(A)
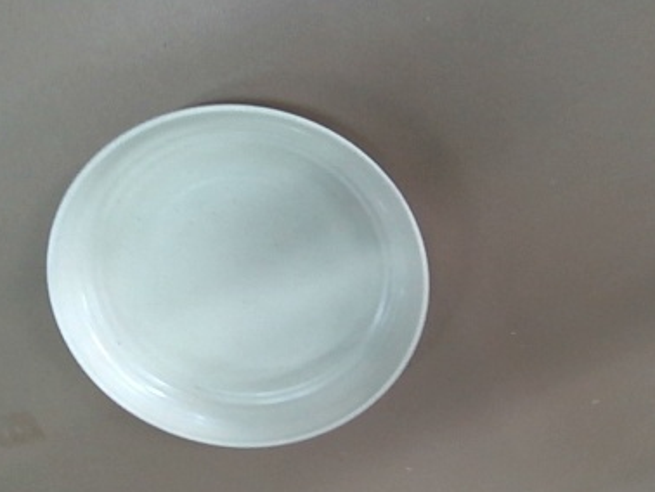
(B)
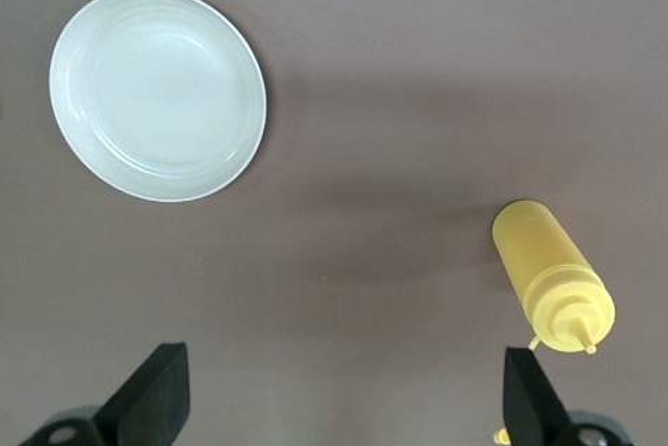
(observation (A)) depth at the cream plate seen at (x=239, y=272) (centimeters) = 36.9
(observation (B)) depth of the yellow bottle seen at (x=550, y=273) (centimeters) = 40.6
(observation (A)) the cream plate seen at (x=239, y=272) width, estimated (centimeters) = 19.9
